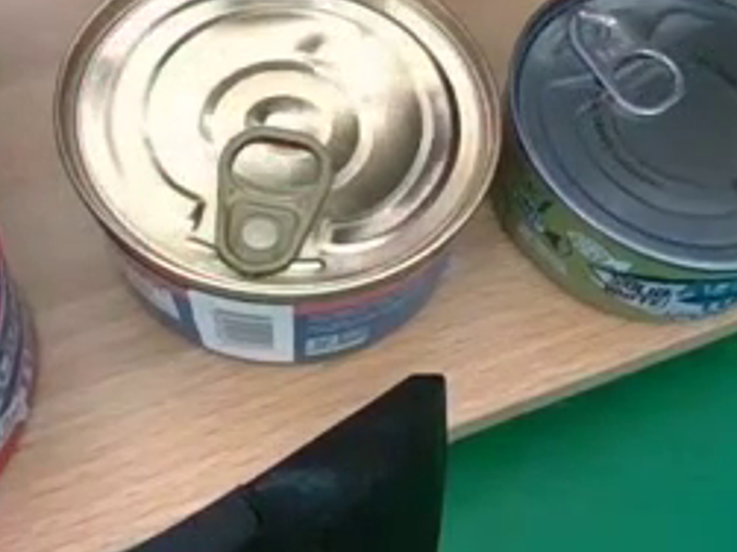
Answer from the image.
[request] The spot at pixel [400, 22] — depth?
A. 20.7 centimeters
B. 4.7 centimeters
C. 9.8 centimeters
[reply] A
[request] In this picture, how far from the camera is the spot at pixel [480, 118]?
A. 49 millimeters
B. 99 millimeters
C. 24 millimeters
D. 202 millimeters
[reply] D
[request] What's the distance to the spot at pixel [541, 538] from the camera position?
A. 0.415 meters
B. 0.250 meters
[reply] B
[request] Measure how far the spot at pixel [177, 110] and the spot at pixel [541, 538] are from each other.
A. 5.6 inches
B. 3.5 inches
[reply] A
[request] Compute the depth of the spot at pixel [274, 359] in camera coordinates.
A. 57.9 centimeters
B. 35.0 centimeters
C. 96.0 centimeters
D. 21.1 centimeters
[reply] D
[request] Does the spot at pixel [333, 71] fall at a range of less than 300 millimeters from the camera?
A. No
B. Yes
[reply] B
